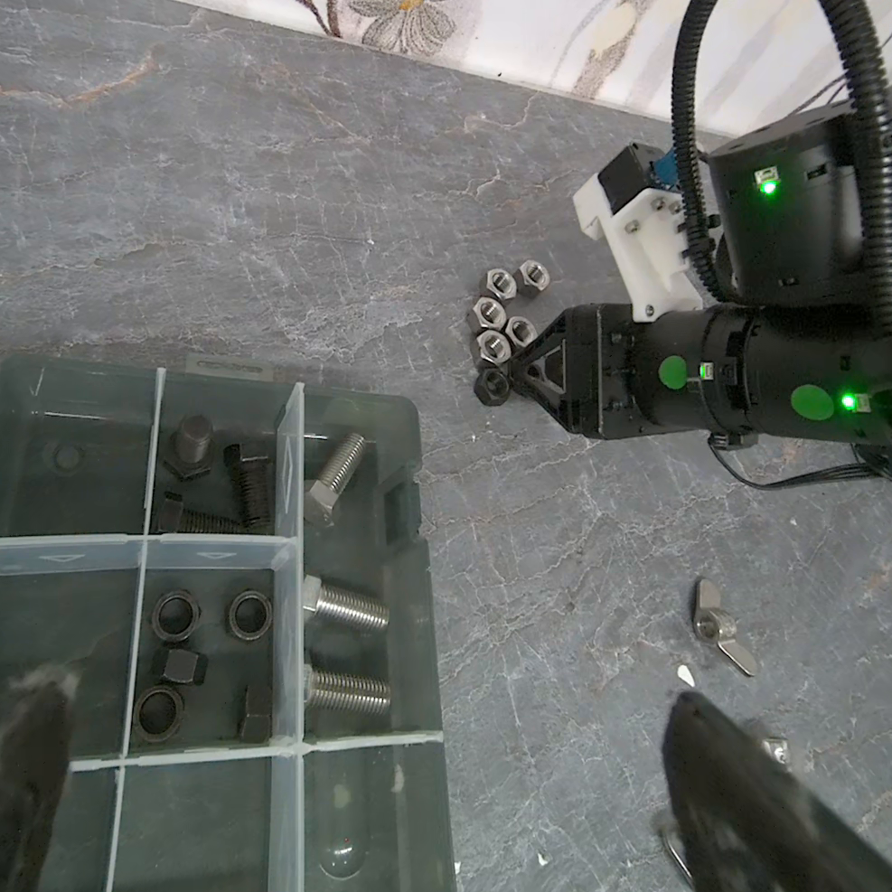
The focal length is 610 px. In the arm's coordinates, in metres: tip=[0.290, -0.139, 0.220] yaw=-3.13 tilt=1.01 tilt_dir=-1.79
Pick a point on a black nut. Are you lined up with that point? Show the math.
Black nut: pixel (181, 665)
Where the gripper would land if lowered vertically: (196, 729)
Offset right in the picture ≈ -0.012 m
Offset up in the picture ≈ 0.022 m
Picture right, in the arm's axes = (cos(yaw), sin(yaw)) = (cos(-3.13), sin(-3.13)) = (-1.000, -0.012)
Picture up, in the arm's axes = (-sin(yaw), cos(yaw)) = (0.012, -1.000)
Move = offset right * picture right + offset up * picture up = -0.012 * (-1.000, -0.012) + 0.022 * (0.012, -1.000) = (0.012, -0.022) m
Goal = tip + move = (0.290, -0.139) + (0.012, -0.022) = (0.302, -0.161) m
Length of the move = sqrt(0.012^2 + (-0.022)^2) = 0.025 m
Lined up (within 0.02 m)? 0.025 >= 0.02, so no
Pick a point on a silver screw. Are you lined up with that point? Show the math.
Silver screw: pixel (338, 605)
Where the gripper would land if lowered vertically: (196, 729)
Offset right in the picture ≈ 0.059 m
Offset up in the picture ≈ 0.048 m
Picture right, in the arm's axes = (cos(yaw), sin(yaw)) = (cos(-3.13), sin(-3.13)) = (-1.000, -0.012)
Picture up, in the arm's axes = (-sin(yaw), cos(yaw)) = (0.012, -1.000)
Move = offset right * picture right + offset up * picture up = 0.059 * (-1.000, -0.012) + 0.048 * (0.012, -1.000) = (-0.058, -0.049) m
Goal = tip + move = (0.290, -0.139) + (-0.058, -0.049) = (0.232, -0.188) m
Length of the move = sqrt((-0.058)^2 + (-0.049)^2) = 0.076 m
Lined up (within 0.02 m)? 0.076 >= 0.02, so no
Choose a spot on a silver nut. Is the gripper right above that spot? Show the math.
Silver nut: pixel (494, 345)
Where the gripper would land if lowered vertically: (196, 729)
Offset right in the picture ≈ 0.171 m
Offset up in the picture ≈ 0.212 m
Picture right, in the arm's axes = (cos(yaw), sin(yaw)) = (cos(-3.13), sin(-3.13)) = (-1.000, -0.012)
Picture up, in the arm's axes = (-sin(yaw), cos(yaw)) = (0.012, -1.000)
Move = offset right * picture right + offset up * picture up = 0.171 * (-1.000, -0.012) + 0.212 * (0.012, -1.000) = (-0.168, -0.214) m
Goal = tip + move = (0.290, -0.139) + (-0.168, -0.214) = (0.122, -0.353) m
Length of the move = sqrt((-0.168)^2 + (-0.214)^2) = 0.272 m
Lined up (within 0.02 m)? 0.272 >= 0.02, so no
